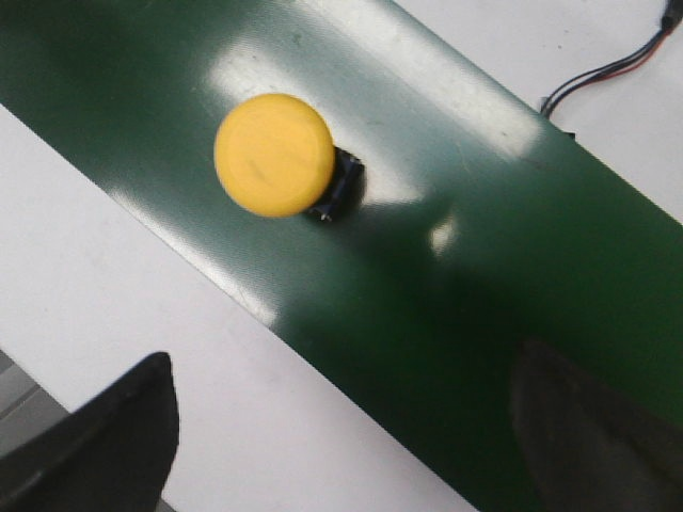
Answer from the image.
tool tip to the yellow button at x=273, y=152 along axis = 6.3 cm.
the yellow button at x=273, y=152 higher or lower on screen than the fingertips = Higher.
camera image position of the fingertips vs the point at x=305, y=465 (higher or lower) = Higher.
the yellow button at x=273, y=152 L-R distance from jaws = 2.3 cm left.
